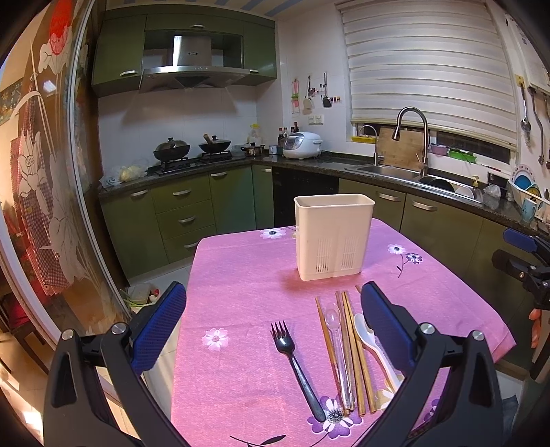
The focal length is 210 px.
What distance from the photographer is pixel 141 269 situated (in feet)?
4.661

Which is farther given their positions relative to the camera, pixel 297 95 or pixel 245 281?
pixel 297 95

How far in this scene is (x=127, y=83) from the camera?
1.093 metres

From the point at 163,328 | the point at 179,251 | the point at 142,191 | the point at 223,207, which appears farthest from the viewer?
the point at 223,207

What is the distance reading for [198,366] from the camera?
0.768ft

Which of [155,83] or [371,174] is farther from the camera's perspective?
[155,83]

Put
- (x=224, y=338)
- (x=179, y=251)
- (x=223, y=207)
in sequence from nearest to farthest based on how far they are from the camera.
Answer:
(x=224, y=338)
(x=179, y=251)
(x=223, y=207)

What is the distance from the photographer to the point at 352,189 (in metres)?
1.073

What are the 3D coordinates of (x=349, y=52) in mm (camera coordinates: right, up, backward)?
(655, 1476, -1264)

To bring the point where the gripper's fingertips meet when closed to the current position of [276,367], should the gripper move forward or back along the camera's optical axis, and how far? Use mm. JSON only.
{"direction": "forward", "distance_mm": 109}

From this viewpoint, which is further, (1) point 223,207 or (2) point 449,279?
(1) point 223,207

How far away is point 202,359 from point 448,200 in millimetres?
985

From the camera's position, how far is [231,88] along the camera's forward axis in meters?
1.924

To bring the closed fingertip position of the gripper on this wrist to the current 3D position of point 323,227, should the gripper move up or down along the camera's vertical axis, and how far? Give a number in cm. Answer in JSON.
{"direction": "up", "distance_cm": 3.1}

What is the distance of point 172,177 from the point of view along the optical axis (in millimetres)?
1378

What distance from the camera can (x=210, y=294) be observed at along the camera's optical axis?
379 millimetres

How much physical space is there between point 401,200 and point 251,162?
1.261 m

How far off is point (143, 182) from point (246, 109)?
1.448 meters

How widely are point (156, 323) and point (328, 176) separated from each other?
1.208 metres

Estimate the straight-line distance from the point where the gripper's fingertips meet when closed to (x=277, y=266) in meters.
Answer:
0.332

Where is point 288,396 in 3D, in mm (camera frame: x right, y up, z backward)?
(19, -208, -197)

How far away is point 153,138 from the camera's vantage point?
63.77 inches

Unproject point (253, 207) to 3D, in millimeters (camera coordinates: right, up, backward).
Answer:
(-176, 166, -1923)

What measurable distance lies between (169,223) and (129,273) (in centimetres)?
53.2

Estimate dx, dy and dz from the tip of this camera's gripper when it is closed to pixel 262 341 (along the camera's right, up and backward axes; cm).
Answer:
(-1.6, -13.7, -15.0)

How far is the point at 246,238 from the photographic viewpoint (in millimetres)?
585

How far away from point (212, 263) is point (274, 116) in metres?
1.958
